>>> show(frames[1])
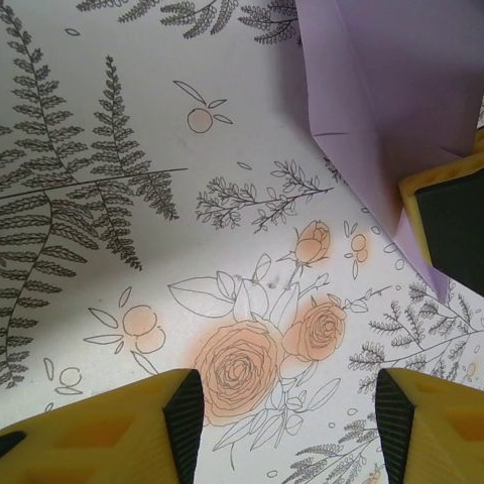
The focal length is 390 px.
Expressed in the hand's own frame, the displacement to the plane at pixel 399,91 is 2in right, 2in up and 4in forward.
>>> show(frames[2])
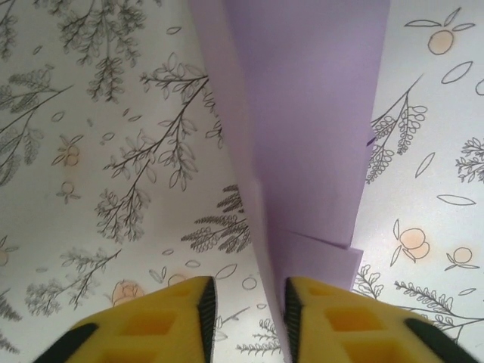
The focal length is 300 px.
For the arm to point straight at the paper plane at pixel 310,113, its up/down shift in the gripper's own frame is 2in up.
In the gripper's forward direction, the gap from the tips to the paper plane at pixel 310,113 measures 2in.
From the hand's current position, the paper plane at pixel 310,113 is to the right.
